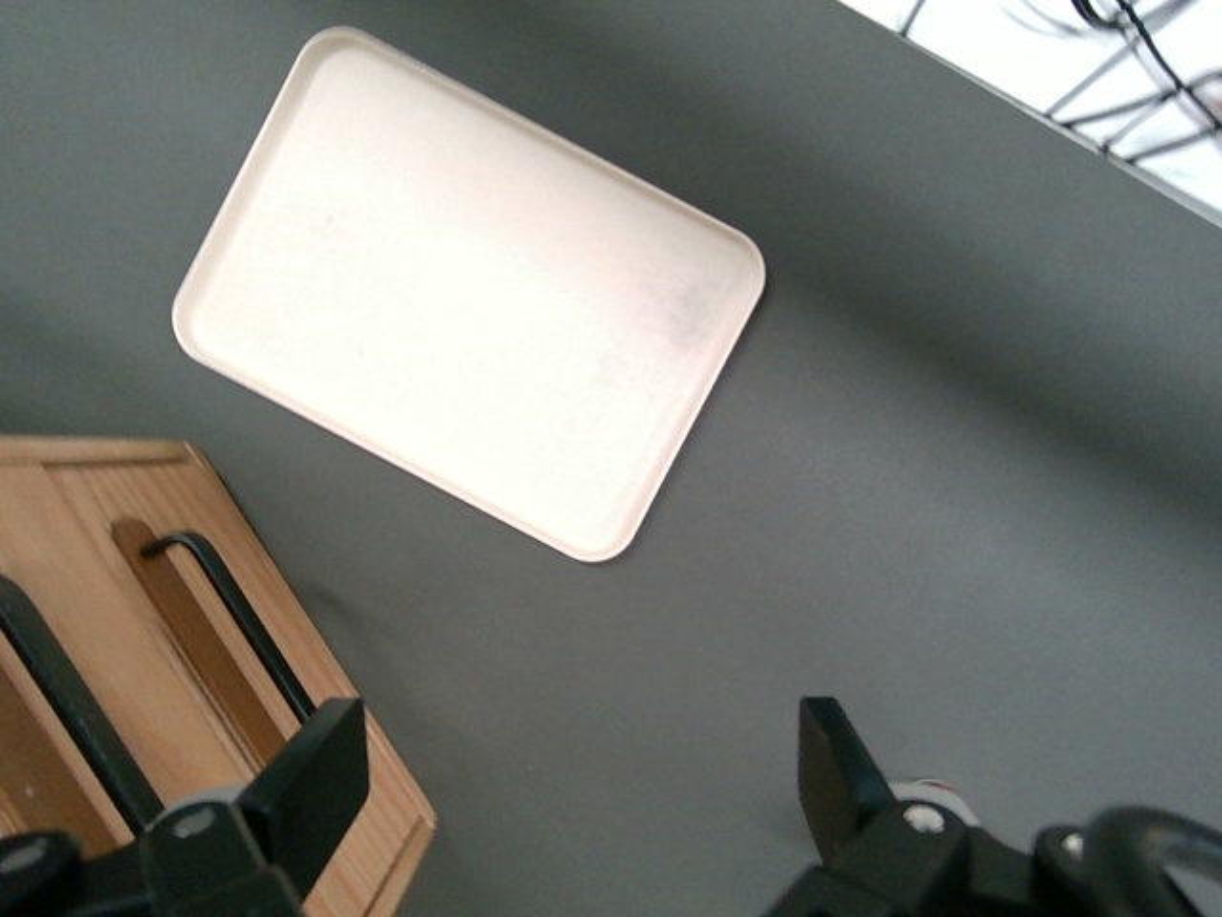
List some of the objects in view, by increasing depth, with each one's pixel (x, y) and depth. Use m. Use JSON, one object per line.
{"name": "wooden drawer box", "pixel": [63, 503], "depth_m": 0.385}
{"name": "white rectangular tray", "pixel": [407, 264], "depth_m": 0.545}

